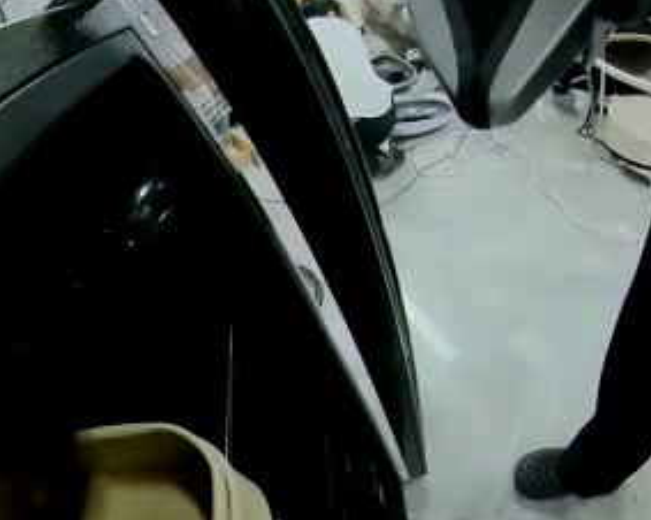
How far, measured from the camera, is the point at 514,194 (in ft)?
4.975

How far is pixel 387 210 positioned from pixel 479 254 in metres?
0.483

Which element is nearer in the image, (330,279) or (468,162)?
(330,279)

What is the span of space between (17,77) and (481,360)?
3.897 ft

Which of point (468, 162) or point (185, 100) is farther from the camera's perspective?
point (468, 162)

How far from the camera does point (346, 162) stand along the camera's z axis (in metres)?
0.250

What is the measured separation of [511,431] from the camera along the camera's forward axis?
88.4 cm

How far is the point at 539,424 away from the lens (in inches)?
34.51

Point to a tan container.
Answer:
(146, 498)

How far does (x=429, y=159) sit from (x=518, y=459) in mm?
1436

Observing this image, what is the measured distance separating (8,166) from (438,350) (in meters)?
1.185

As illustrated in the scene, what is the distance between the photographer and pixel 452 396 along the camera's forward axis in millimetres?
999

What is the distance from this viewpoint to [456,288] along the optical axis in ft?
4.178

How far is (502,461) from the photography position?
2.736 feet

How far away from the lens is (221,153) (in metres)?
0.214

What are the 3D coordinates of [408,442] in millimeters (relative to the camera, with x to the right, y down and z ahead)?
(185, 354, 653)

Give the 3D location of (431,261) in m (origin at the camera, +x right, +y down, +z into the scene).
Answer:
(0.404, -0.004, 1.397)
